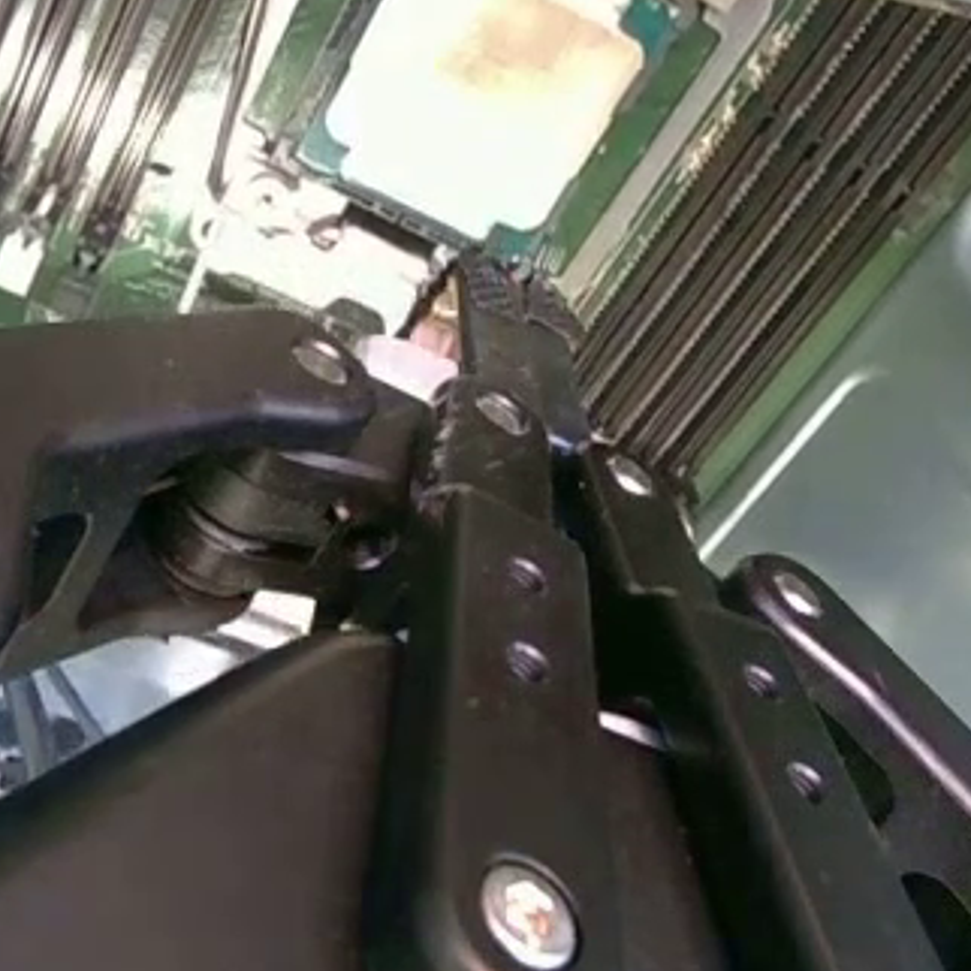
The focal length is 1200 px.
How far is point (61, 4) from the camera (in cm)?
19.5
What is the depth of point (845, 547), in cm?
21.6
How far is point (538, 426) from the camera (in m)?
0.13
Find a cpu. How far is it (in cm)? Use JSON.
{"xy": [487, 73], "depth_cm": 19.8}
